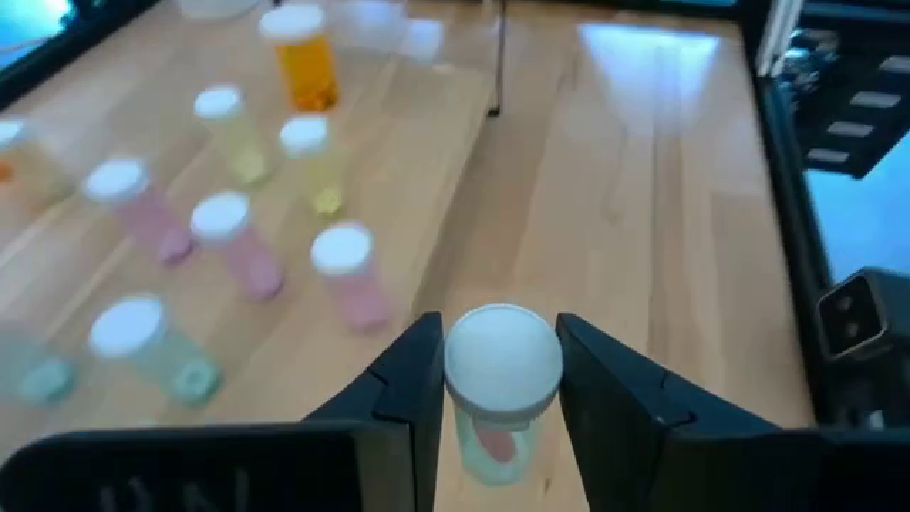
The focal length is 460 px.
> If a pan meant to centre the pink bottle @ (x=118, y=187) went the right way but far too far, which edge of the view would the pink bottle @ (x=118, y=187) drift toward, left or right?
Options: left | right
right
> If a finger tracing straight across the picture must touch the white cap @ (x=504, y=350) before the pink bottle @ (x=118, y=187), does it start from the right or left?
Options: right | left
right
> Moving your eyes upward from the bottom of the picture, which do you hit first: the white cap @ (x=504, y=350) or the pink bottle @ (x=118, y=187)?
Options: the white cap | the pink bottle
the white cap
